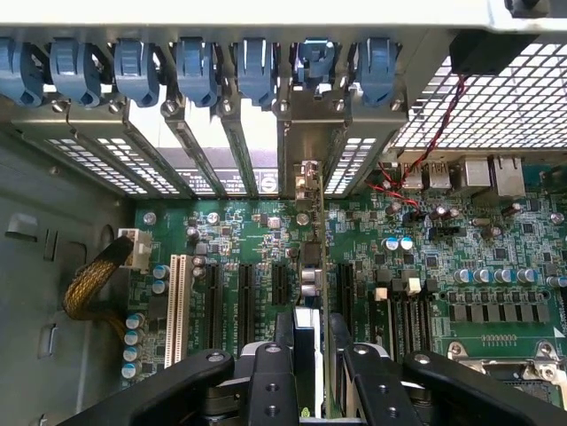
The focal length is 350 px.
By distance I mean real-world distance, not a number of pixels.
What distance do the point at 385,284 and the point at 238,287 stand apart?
3.61 inches

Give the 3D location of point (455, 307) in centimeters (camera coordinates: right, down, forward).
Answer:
(10.6, 5.5, 21.2)

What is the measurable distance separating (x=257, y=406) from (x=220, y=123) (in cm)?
9.9

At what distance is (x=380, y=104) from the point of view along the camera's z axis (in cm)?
12.4

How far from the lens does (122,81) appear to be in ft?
0.375

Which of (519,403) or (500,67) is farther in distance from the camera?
(500,67)

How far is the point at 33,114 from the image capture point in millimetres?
125

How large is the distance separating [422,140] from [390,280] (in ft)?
0.283

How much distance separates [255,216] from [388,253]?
89 millimetres

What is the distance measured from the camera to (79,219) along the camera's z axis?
0.592 feet

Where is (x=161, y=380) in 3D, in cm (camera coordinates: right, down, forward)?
(-3.1, 4.2, 8.8)

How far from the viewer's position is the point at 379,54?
111mm

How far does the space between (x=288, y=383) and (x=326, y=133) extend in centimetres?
9.1

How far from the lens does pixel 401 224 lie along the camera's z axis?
22.8 centimetres

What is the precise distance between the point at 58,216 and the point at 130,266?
0.050 metres

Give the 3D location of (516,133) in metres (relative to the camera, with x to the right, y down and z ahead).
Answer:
(0.123, -0.044, 0.181)

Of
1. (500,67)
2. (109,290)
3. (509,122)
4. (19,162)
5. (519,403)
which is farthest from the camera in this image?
(109,290)

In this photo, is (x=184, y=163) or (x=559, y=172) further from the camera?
(x=559, y=172)

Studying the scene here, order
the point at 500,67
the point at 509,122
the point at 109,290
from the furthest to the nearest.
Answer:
the point at 109,290
the point at 509,122
the point at 500,67

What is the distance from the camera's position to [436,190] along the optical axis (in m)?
0.222

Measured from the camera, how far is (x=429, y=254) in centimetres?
22.5

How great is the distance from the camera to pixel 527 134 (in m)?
0.183
